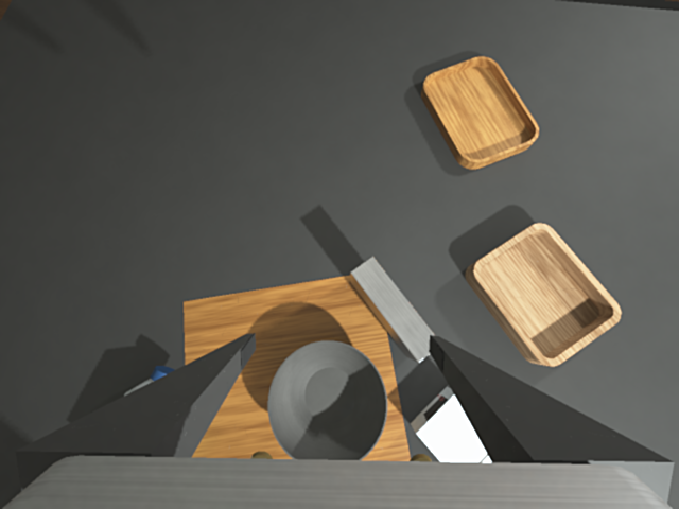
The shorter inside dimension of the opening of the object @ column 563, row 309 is 11.6 cm.
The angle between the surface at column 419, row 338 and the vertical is 90°.
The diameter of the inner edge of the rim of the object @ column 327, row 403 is 14.2 cm.
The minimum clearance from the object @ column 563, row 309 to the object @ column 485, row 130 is 12.0 cm.
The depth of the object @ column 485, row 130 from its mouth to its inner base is 1.5 cm.
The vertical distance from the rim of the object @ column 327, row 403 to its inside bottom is 5.1 cm.
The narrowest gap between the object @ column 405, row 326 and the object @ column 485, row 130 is 22.9 cm.
